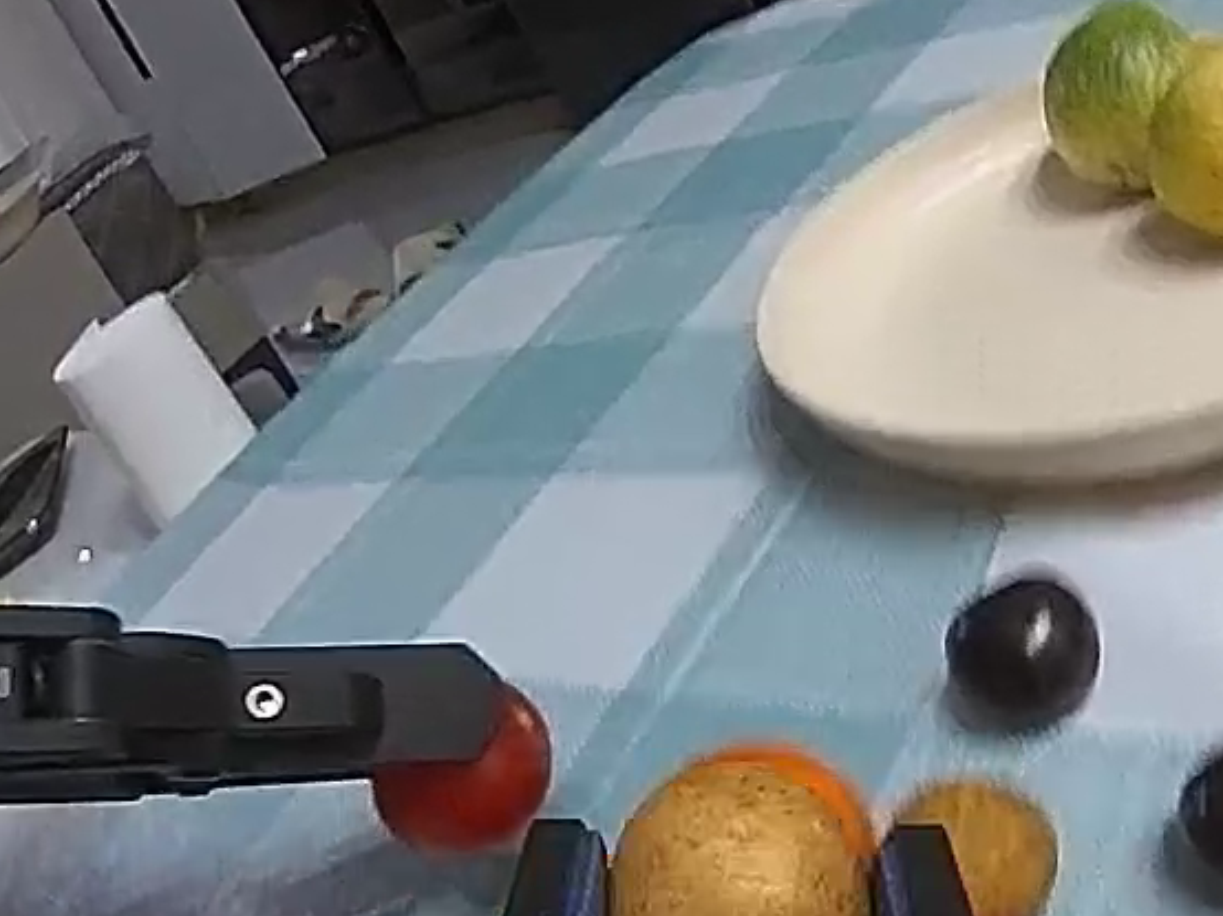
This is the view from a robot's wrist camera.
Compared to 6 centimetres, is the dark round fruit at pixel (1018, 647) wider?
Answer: No
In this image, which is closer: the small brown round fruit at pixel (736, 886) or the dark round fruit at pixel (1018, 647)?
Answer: small brown round fruit
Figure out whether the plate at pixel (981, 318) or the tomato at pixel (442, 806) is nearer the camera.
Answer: tomato
